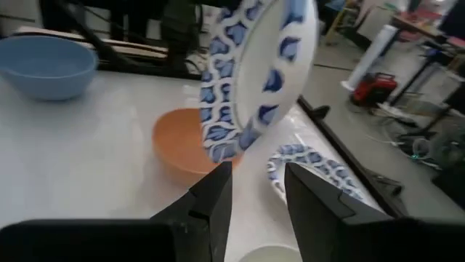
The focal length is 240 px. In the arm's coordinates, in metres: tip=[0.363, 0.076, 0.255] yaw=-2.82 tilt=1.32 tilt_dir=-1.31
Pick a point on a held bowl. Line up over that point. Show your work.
Held bowl: pixel (253, 80)
Spot straight below the gripper: below the image
Offset right in the image ≈ 0.015 m
Offset up in the image ≈ 0.160 m
Image right, in the arm's axes = (cos(yaw), sin(yaw)) = (cos(-2.82), sin(-2.82)) = (-0.949, -0.316)
Image up, in the arm's axes = (-sin(yaw), cos(yaw)) = (0.316, -0.949)
Move = offset right × image right + offset up × image up = 0.015 × (-0.949, -0.316) + 0.160 × (0.316, -0.949) = (0.036, -0.157) m
Goal = tip + move = (0.363, 0.076) + (0.036, -0.157) = (0.399, -0.081) m
Length of the move = √(0.036² + (-0.157)²) = 0.161 m
Lined up to begin with (within 0.02 m)? 0.161 ≥ 0.02, so no
